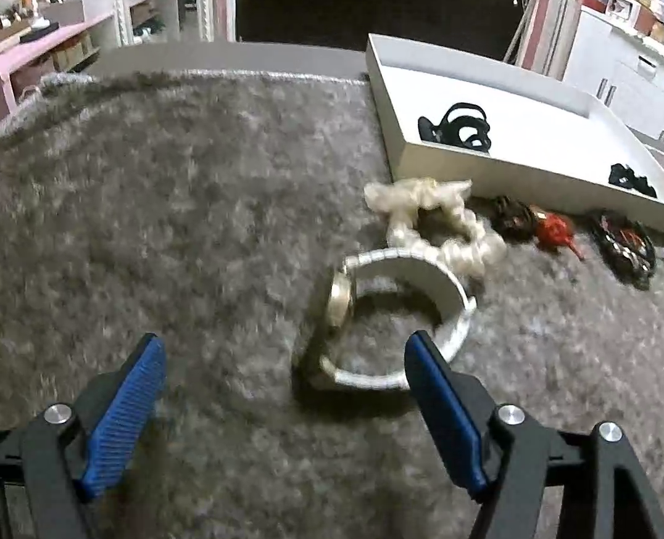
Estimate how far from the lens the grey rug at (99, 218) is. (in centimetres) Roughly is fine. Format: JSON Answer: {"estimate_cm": 18}
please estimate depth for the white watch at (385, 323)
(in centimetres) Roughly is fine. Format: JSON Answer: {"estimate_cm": 17}
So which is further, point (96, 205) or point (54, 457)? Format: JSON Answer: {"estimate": "point (96, 205)"}
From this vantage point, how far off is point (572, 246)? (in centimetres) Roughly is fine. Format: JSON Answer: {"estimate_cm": 21}
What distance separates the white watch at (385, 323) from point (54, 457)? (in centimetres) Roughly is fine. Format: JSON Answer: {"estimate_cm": 14}
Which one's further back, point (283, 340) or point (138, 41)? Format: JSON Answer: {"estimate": "point (138, 41)"}
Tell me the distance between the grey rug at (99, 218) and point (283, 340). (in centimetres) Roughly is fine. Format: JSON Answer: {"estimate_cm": 13}
